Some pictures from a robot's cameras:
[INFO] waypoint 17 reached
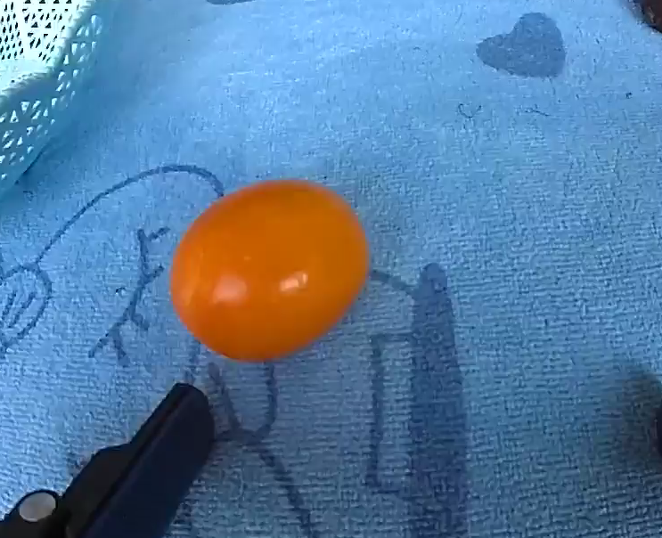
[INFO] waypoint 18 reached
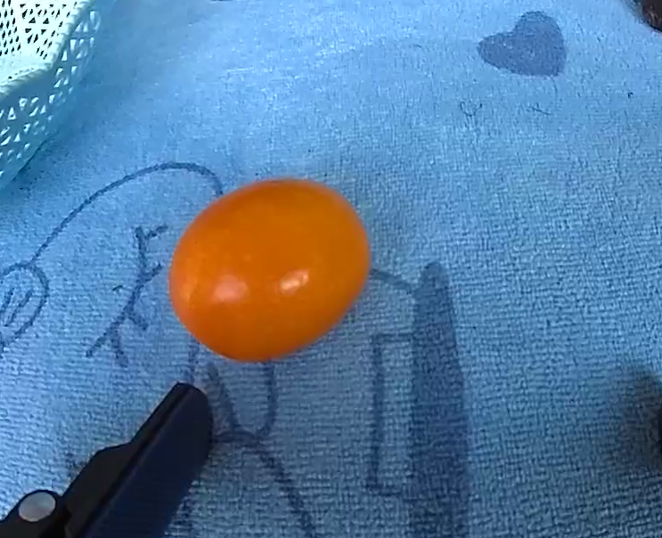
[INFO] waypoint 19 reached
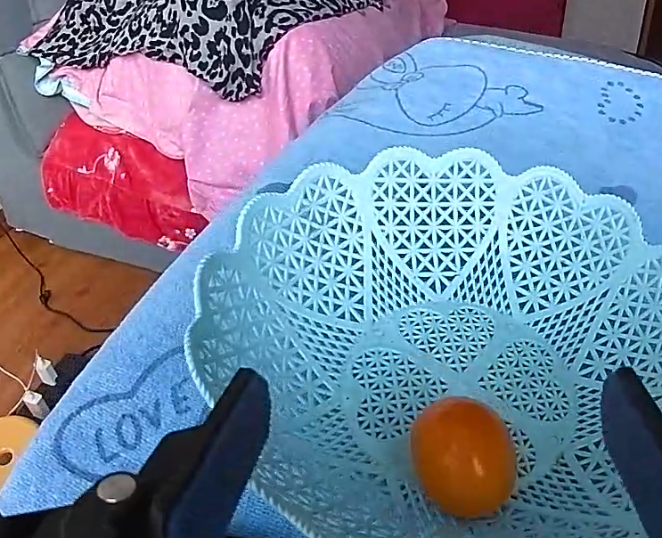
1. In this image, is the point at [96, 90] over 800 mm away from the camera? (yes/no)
Yes
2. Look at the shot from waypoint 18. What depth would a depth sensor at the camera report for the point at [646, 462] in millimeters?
About 93 mm
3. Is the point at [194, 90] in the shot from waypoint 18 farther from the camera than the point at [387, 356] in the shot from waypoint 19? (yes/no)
No
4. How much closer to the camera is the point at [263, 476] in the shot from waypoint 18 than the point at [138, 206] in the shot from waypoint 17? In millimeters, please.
50 mm
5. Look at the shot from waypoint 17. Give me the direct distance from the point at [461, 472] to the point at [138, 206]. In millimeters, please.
About 116 mm
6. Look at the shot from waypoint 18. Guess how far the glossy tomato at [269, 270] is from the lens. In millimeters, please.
About 102 mm
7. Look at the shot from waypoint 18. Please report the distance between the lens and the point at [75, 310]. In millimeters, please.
About 138 mm
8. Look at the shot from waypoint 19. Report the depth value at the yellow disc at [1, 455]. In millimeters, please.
About 863 mm
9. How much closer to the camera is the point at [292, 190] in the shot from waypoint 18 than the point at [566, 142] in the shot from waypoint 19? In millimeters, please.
295 mm
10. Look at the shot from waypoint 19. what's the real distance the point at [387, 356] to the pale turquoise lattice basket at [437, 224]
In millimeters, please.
About 77 mm
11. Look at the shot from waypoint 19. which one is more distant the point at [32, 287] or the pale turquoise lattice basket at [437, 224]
The point at [32, 287]
